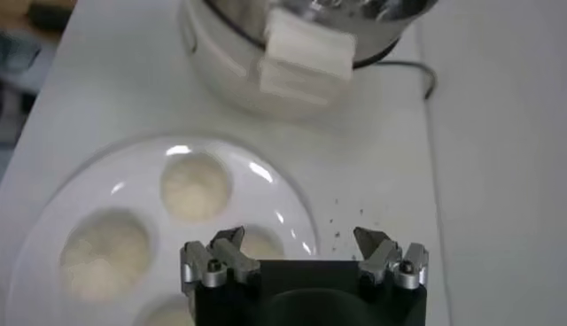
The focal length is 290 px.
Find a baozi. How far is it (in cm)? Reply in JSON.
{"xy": [195, 187], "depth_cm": 36.4}
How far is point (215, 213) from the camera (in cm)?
36.5
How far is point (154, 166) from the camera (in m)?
0.353
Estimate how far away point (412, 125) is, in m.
0.489
